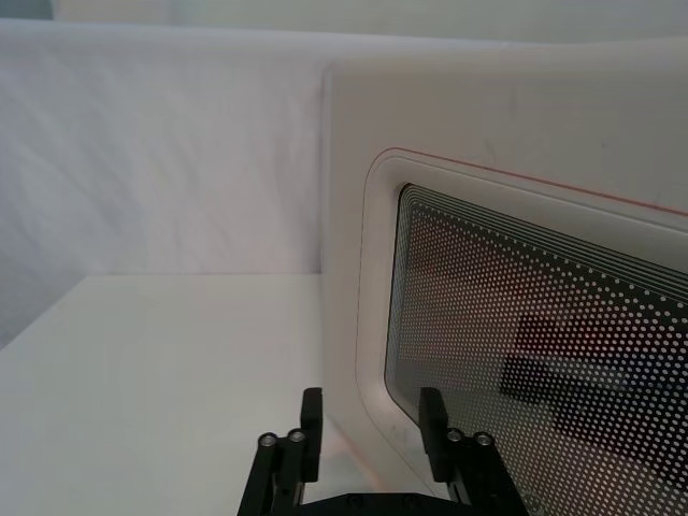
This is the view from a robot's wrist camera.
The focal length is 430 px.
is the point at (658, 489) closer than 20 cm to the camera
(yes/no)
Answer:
yes
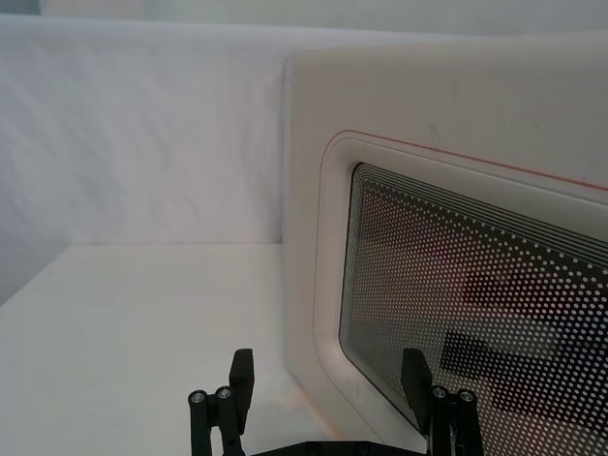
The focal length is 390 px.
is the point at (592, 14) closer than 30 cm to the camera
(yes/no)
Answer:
no
